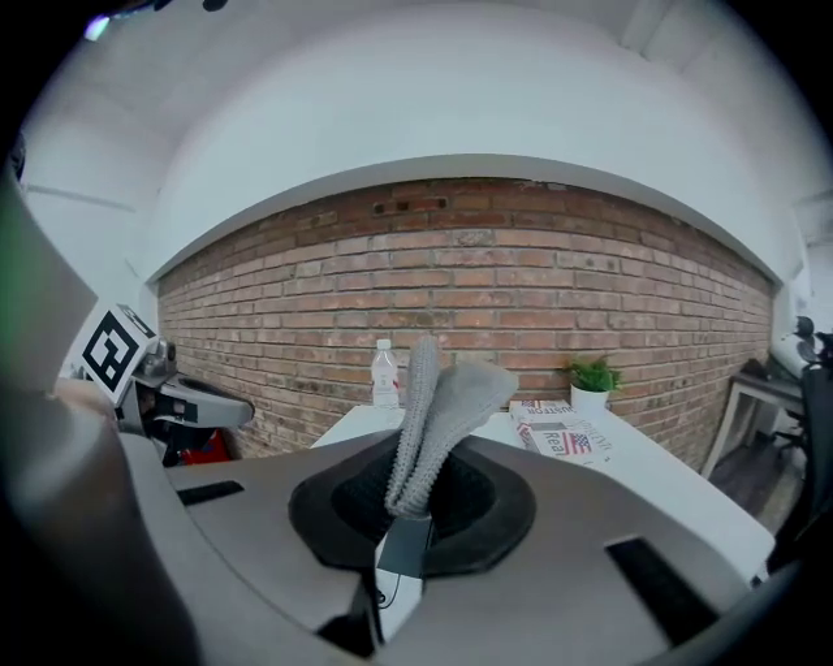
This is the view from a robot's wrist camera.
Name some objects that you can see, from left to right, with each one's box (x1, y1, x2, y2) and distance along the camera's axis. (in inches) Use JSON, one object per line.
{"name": "clear plastic bottle", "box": [371, 340, 400, 408], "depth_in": 17.5}
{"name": "folded newspaper", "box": [509, 401, 613, 466], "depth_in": 14.5}
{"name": "green potted plant", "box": [567, 356, 621, 415], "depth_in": 15.3}

